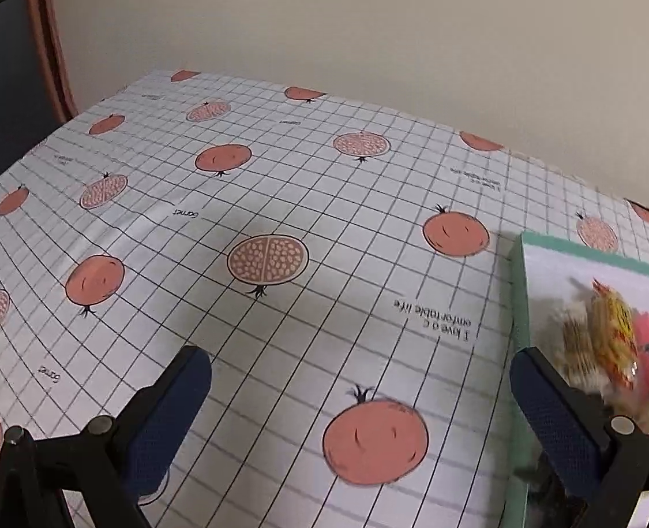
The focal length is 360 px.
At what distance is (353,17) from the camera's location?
454 mm

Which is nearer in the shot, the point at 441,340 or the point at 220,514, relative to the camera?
the point at 220,514

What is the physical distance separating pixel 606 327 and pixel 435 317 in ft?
0.490

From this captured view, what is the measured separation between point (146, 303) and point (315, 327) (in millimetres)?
149

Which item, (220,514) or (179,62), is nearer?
(220,514)

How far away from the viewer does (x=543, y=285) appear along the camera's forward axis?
0.287 m

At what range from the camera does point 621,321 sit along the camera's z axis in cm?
21.5

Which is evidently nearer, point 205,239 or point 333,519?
point 333,519

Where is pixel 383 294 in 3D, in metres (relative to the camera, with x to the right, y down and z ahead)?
(0.049, 0.025, 0.290)

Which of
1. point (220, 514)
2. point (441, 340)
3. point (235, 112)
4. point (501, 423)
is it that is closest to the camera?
point (220, 514)

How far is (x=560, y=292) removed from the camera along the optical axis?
0.282 meters

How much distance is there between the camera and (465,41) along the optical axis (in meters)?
0.401

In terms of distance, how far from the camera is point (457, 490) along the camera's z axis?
0.615ft

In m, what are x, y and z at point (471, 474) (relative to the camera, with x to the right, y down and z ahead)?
(0.094, 0.143, 0.193)

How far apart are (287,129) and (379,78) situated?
0.180 m

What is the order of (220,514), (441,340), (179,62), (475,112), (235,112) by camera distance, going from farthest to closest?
(179,62) → (235,112) → (475,112) → (441,340) → (220,514)

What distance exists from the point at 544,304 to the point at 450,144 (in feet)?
0.858

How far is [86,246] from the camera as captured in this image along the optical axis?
322mm

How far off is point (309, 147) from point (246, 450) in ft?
1.149

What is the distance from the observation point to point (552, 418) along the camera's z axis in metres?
0.073

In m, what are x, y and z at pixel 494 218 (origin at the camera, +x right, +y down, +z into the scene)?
(0.184, -0.048, 0.351)

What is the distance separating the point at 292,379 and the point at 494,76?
0.468m

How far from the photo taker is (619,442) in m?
0.050
